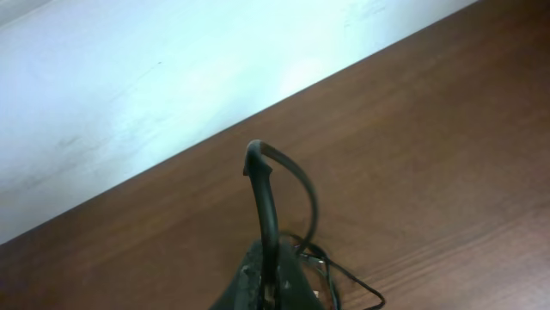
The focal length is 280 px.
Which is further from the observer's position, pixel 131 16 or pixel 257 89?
pixel 257 89

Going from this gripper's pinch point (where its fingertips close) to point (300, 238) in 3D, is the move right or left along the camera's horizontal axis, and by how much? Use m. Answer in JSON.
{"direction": "right", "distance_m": 0.044}

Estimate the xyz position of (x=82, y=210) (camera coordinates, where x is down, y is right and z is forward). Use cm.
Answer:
(12.3, -43.5, 62.2)

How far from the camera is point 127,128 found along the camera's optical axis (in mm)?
508

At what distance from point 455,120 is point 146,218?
0.65 meters

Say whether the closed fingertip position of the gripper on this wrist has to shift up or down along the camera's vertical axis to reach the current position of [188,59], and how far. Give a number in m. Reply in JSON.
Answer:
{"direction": "up", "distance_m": 0.187}

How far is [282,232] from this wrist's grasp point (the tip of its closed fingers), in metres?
0.43

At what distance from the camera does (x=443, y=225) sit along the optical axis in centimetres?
45.8

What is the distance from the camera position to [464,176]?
1.580 ft

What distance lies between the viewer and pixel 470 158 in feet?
1.61

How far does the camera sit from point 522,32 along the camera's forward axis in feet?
1.88

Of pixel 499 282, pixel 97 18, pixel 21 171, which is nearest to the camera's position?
pixel 97 18

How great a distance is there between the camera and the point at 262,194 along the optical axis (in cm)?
8.9

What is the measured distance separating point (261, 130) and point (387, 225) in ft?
1.02

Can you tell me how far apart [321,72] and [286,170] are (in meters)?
0.23

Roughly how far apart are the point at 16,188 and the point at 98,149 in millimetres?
164

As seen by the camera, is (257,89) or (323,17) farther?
(257,89)

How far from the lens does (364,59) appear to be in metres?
0.63

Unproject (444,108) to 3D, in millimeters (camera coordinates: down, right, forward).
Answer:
(-92, 329, 541)

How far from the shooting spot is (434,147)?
514mm

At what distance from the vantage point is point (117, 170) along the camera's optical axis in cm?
59.2

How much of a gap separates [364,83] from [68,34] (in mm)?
520

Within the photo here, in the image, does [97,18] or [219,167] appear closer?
[97,18]

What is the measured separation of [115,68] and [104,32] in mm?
58

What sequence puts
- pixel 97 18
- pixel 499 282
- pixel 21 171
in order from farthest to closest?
pixel 21 171 > pixel 499 282 > pixel 97 18

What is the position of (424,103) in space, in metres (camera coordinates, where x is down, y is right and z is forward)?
(-0.104, 0.298, 0.554)

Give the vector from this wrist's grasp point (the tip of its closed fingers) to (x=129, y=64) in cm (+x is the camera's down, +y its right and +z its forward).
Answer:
(-16.9, -21.5, 31.2)
